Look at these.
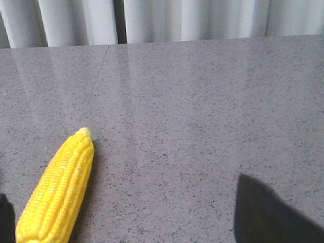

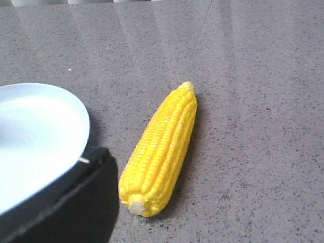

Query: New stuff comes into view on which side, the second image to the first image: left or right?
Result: Right.
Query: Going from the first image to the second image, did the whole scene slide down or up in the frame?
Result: Up.
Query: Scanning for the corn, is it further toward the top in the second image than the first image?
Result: Yes.
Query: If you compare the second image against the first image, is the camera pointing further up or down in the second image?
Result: Down.
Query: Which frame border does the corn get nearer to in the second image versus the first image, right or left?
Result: Right.
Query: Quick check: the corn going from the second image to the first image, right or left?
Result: Left.
